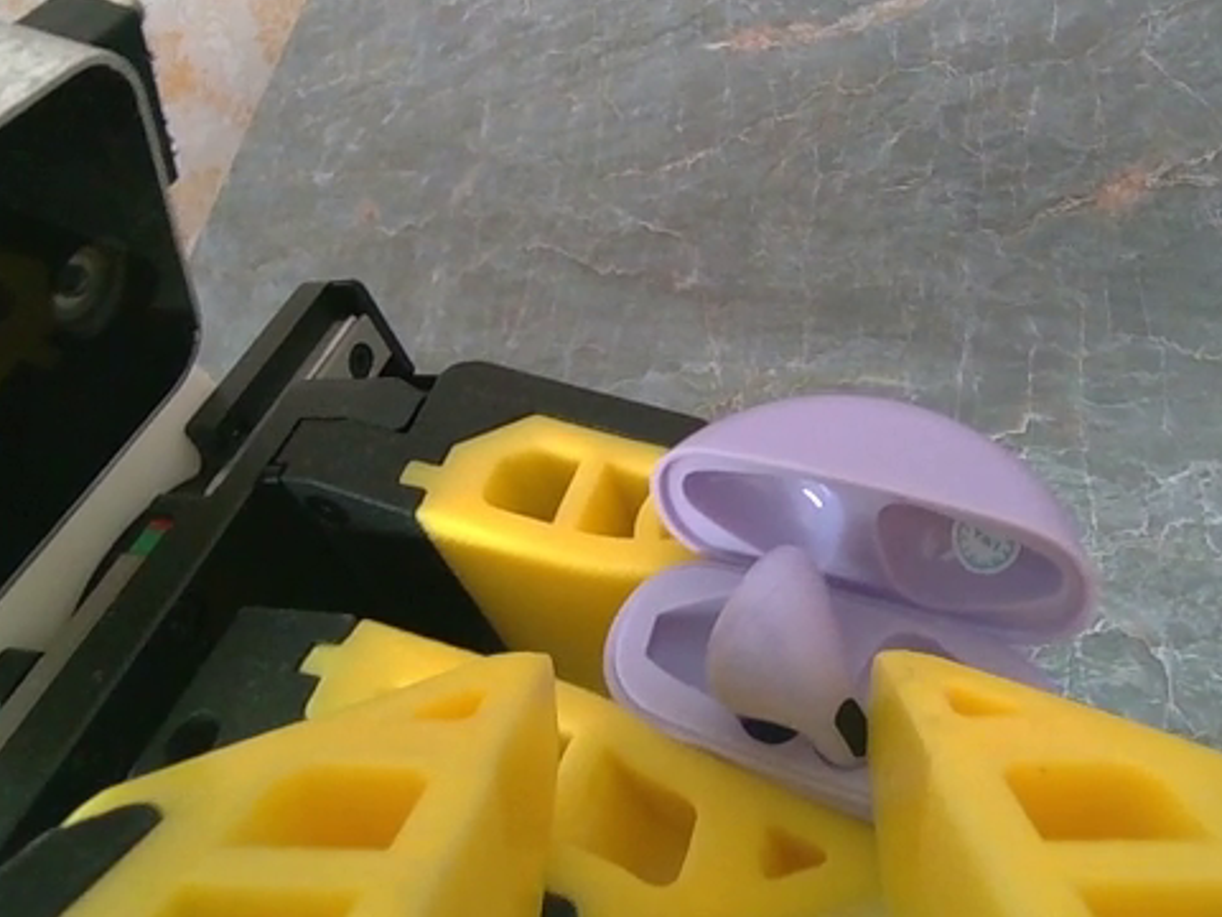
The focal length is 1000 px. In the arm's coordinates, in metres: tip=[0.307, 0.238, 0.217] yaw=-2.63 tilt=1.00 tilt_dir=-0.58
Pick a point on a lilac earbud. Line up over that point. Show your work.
Lilac earbud: pixel (777, 661)
Spot straight below the gripper: (741, 698)
Gap right in the image ≈ 0.004 m
Gap up in the image ≈ 0.003 m
Image right, in the arm's axes = (cos(yaw), sin(yaw)) = (cos(-2.63), sin(-2.63)) = (-0.872, -0.490)
Image up, in the arm's axes = (-sin(yaw), cos(yaw)) = (0.490, -0.872)
Move = gap right × image right + gap up × image up = 0.004 × (-0.872, -0.490) + 0.003 × (0.490, -0.872) = (-0.002, -0.005) m
New position = tip + move = (0.307, 0.238) + (-0.002, -0.005) = (0.305, 0.233) m
Length of the move = √((-0.002)² + (-0.005)²) = 0.005 m
Lined up before moving (within 0.02 m)? 0.005 < 0.02, so yes
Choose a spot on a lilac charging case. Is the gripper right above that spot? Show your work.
Lilac charging case: pixel (945, 554)
Spot straight below the gripper: (741, 698)
Gap right in the image ≈ 0.016 m
Gap up in the image ≈ 0.015 m
Image right, in the arm's axes = (cos(yaw), sin(yaw)) = (cos(-2.63), sin(-2.63)) = (-0.872, -0.490)
Image up, in the arm's axes = (-sin(yaw), cos(yaw)) = (0.490, -0.872)
Move = gap right × image right + gap up × image up = 0.016 × (-0.872, -0.490) + 0.015 × (0.490, -0.872) = (-0.007, -0.021) m
New position = tip + move = (0.307, 0.238) + (-0.007, -0.021) = (0.300, 0.217) m
Length of the move = √((-0.007)² + (-0.021)²) = 0.022 m
Lined up (within 0.02 m)? 0.022 ≥ 0.02, so no
